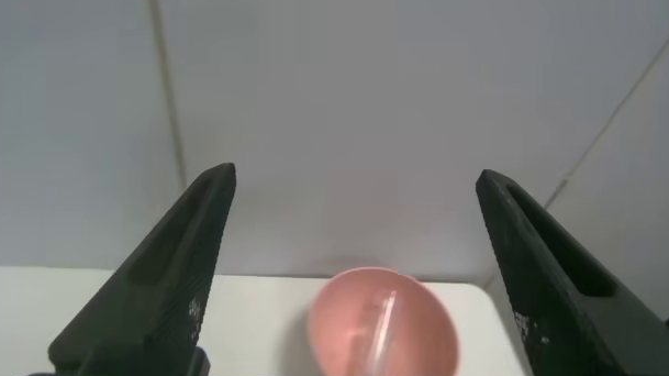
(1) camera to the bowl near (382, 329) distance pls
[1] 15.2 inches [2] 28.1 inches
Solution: 1
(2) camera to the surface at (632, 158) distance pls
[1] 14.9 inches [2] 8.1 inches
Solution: 1
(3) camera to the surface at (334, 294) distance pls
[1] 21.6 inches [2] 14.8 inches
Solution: 2
